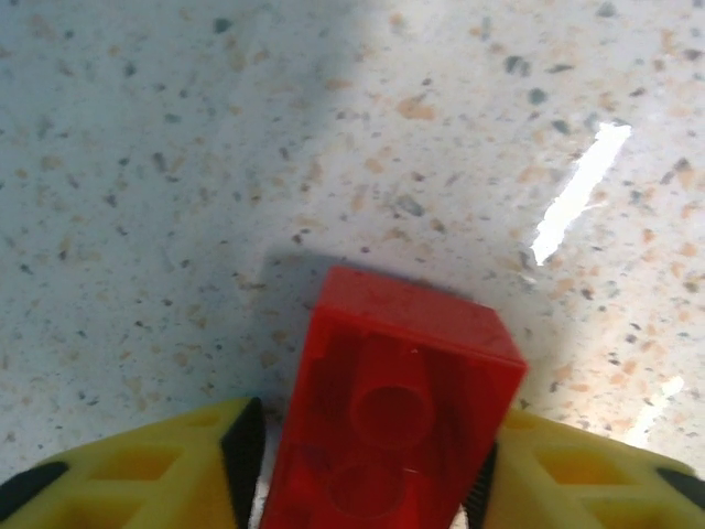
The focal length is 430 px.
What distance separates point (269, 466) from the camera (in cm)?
10.0

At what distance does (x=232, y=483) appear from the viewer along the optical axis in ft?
0.24

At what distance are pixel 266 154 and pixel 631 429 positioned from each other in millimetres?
93

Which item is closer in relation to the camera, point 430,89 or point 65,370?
point 430,89

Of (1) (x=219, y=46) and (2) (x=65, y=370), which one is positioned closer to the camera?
(1) (x=219, y=46)

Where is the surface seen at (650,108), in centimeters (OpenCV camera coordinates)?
(4.9, -2.6, 7.0)

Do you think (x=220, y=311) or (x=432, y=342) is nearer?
(x=432, y=342)

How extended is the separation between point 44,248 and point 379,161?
0.07 metres

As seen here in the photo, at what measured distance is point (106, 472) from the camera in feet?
0.20

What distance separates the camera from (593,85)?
0.07m

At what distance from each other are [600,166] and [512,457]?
5.0 centimetres

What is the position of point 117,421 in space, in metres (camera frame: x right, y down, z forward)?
(-0.054, 0.036, 0.098)

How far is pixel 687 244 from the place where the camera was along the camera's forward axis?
0.251 ft

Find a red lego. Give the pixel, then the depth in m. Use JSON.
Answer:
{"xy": [398, 364], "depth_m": 0.063}

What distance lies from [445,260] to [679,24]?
0.05 m

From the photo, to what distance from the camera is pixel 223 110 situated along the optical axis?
0.07 meters

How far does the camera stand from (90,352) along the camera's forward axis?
0.301 ft

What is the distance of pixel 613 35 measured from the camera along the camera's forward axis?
0.219 feet
